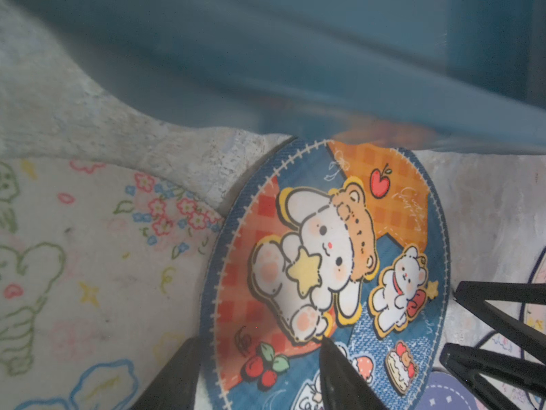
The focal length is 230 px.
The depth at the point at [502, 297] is 159 millimeters.
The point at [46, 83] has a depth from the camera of 69 millimeters.
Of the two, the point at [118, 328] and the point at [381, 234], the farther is the point at [381, 234].
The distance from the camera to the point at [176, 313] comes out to 89 millimeters.
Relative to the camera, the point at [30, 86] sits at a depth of 67 millimeters.
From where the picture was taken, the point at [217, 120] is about 92 millimeters away.
